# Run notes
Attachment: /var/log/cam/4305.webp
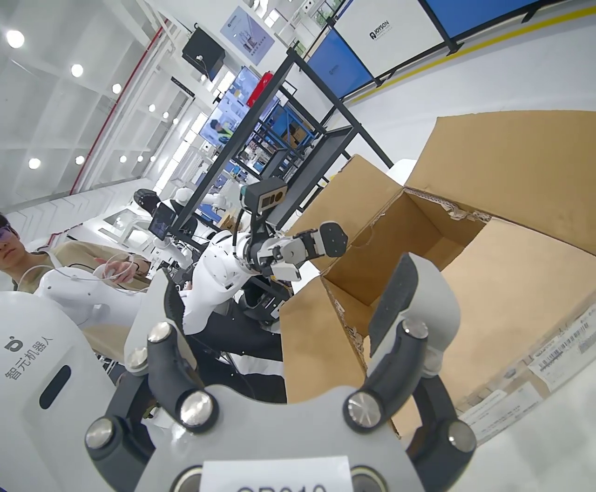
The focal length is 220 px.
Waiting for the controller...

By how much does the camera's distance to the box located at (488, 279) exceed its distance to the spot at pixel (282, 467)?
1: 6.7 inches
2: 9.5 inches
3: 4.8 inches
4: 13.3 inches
1: 6.7 inches
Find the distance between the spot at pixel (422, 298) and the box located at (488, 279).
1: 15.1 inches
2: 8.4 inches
2: 8.4 inches
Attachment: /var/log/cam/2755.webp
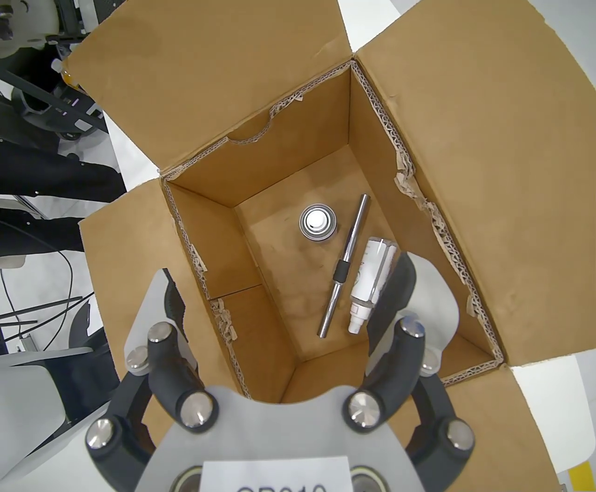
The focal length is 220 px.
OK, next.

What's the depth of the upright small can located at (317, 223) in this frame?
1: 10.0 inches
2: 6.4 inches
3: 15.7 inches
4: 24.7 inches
1: 10.0 inches
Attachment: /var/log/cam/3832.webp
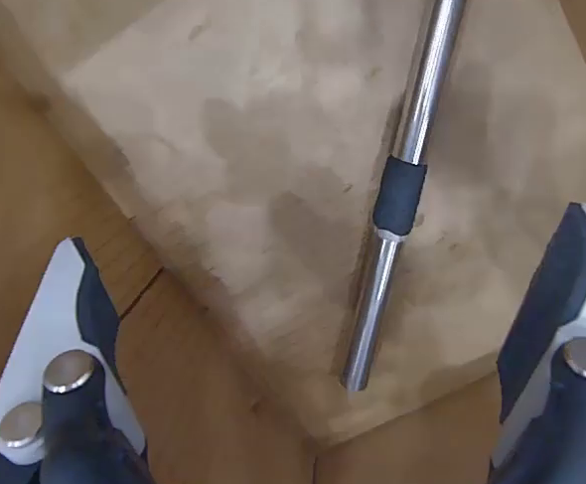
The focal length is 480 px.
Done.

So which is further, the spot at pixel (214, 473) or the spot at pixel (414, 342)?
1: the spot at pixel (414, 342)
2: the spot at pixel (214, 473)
1: the spot at pixel (414, 342)
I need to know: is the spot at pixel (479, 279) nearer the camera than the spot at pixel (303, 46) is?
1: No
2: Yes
1: No
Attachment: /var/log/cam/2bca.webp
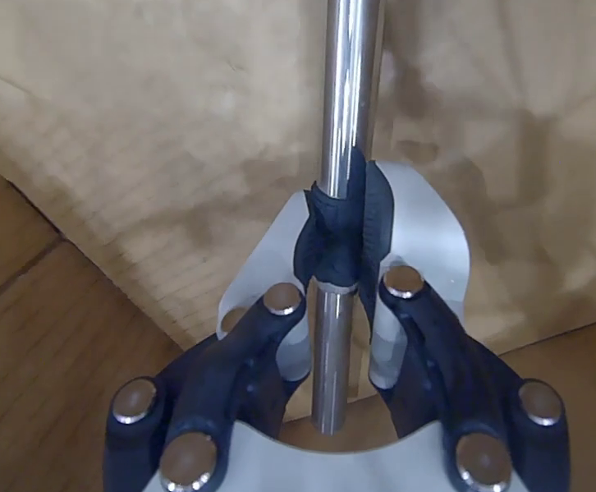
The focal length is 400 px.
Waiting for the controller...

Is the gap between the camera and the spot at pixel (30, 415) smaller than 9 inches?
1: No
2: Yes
2: Yes
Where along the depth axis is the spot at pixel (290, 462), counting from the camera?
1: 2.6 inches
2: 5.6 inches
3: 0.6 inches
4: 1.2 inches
1: 2.6 inches
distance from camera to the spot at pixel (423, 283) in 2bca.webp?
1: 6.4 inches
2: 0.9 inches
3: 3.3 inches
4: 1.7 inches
3: 3.3 inches
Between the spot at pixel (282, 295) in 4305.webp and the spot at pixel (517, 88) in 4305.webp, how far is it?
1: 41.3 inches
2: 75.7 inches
2: 75.7 inches
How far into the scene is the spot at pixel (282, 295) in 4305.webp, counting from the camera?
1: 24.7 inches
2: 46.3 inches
2: 46.3 inches
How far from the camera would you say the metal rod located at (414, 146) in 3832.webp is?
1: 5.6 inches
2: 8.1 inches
2: 8.1 inches
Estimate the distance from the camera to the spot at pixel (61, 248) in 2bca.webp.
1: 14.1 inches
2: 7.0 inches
2: 7.0 inches
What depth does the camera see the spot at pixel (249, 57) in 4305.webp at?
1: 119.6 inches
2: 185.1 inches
1: 119.6 inches
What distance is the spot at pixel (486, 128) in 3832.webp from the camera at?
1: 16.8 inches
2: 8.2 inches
2: 8.2 inches
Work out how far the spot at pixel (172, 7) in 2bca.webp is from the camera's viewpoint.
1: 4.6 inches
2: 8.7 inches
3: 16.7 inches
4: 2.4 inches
1: 4.6 inches
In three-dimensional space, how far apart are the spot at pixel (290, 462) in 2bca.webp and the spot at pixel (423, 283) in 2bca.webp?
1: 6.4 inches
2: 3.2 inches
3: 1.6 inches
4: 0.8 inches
3: 1.6 inches
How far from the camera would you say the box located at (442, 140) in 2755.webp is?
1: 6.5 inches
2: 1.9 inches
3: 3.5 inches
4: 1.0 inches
1: 6.5 inches
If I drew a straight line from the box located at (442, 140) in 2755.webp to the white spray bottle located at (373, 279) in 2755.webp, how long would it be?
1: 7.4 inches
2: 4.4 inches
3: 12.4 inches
1: 7.4 inches
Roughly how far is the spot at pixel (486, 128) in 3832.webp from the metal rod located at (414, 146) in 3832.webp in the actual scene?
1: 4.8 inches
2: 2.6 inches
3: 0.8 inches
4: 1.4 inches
4: 1.4 inches
